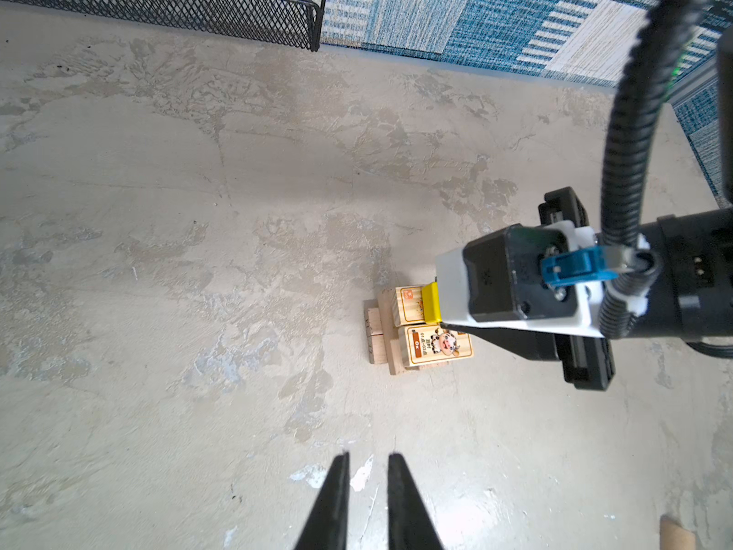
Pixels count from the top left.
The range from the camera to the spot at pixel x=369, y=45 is 0.437 m.
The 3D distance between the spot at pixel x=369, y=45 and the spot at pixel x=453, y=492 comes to 0.530 m.
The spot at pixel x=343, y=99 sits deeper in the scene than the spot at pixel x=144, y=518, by 0.150 m.
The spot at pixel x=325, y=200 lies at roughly 0.339 m from the camera.
